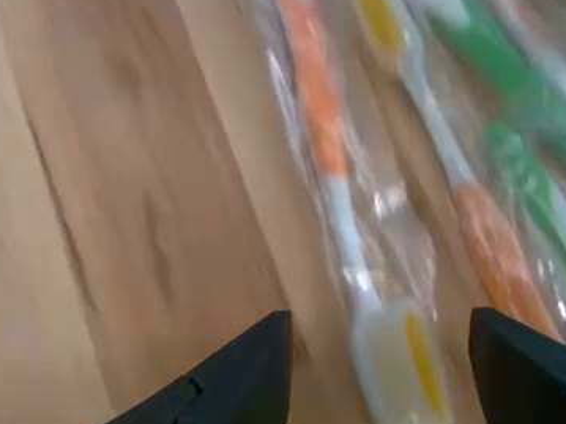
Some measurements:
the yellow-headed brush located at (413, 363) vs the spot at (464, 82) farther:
spot at (464, 82)
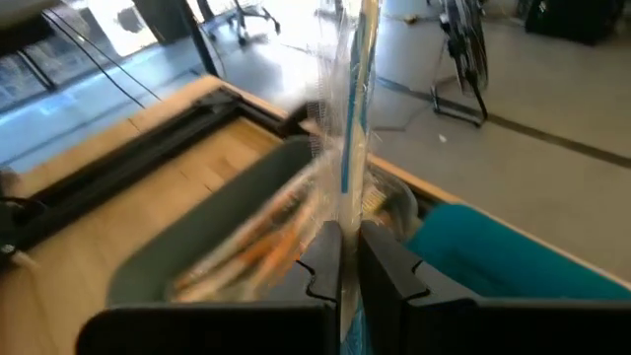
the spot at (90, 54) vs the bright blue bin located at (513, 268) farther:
spot at (90, 54)
